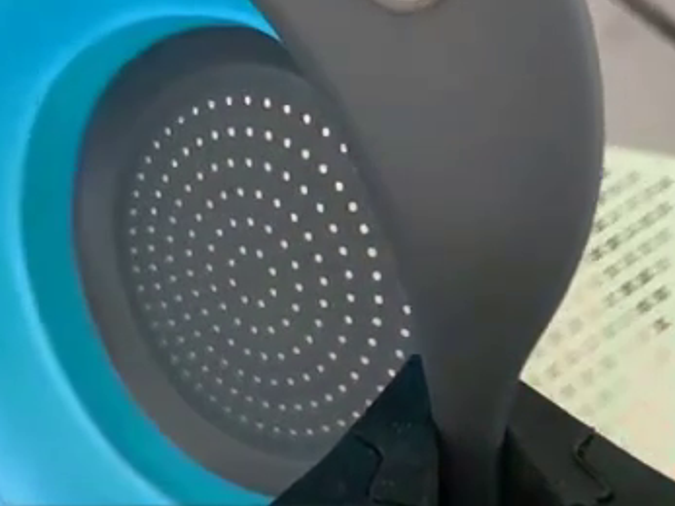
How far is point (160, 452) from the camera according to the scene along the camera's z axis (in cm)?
19.3

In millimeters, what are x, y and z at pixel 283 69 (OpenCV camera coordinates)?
(-12, -43, 150)

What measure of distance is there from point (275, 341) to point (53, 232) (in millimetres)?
79

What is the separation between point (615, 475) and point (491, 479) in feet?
0.07

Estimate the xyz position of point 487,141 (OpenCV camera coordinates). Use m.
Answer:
(0.017, -0.012, 0.069)

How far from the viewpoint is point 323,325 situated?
16.2cm

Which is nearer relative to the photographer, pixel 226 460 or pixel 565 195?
pixel 565 195

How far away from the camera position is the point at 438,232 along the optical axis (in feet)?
0.24

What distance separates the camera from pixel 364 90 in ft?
0.24

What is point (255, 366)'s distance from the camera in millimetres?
177

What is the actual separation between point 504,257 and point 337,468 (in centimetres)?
3.0

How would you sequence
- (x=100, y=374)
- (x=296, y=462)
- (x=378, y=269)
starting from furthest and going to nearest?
(x=100, y=374), (x=296, y=462), (x=378, y=269)

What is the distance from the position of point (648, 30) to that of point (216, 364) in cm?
185.1

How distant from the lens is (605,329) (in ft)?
0.95

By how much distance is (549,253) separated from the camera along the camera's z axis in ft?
0.23

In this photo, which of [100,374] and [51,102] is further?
[100,374]

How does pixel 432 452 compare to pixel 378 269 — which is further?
pixel 378 269

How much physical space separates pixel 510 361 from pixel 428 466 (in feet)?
0.06

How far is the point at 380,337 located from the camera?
0.15m

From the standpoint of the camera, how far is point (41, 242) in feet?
0.64

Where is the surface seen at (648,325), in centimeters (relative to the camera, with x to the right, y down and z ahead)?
(14.9, 3.5, 28.8)

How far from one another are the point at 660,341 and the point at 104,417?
0.24 metres

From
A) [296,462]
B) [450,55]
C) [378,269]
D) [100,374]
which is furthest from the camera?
[100,374]
